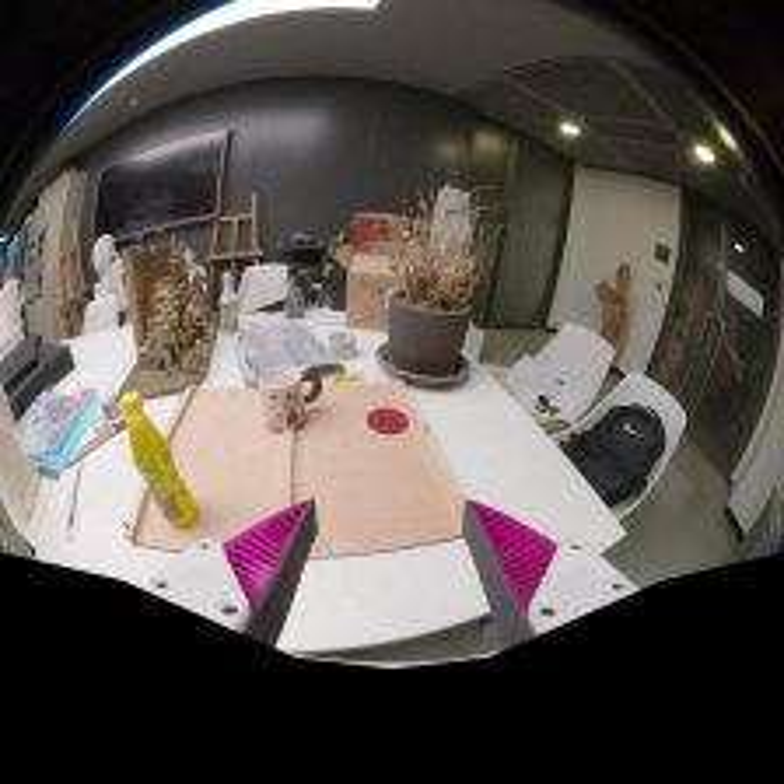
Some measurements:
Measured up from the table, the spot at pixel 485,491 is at 0.0 centimeters.
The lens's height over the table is 40.9 centimeters.
